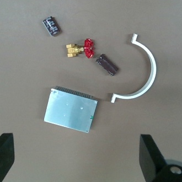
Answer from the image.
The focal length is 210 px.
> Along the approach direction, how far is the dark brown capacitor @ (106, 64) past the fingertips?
16.6 inches more.
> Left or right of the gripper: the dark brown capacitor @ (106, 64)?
I'm going with right.
